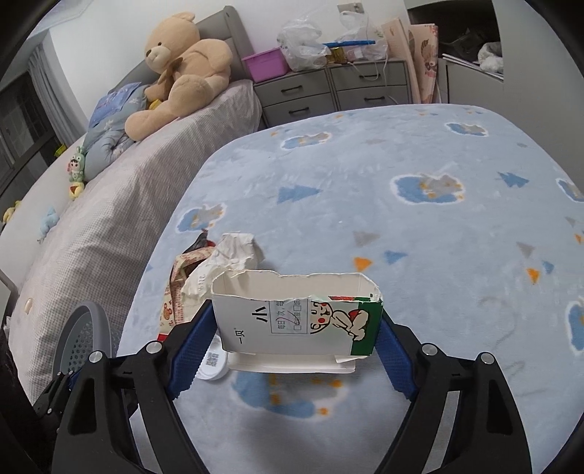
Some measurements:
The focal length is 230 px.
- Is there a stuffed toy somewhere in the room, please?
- Yes, there is.
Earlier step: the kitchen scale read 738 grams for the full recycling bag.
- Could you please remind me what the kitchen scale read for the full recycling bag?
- 738 grams
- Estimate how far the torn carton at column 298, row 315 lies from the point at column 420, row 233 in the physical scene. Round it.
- Approx. 14 cm
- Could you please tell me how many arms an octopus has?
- Eight arms
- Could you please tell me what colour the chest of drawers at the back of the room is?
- The chest of drawers is grey.
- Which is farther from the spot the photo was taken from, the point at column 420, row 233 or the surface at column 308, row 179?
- The surface at column 308, row 179
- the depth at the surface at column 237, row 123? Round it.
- Approx. 94 cm
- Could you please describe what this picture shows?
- A black gripper is holding a pale printed carton over a patterned blue cloth, with crumpled items nearby and a teddy bear and drawers in the background.
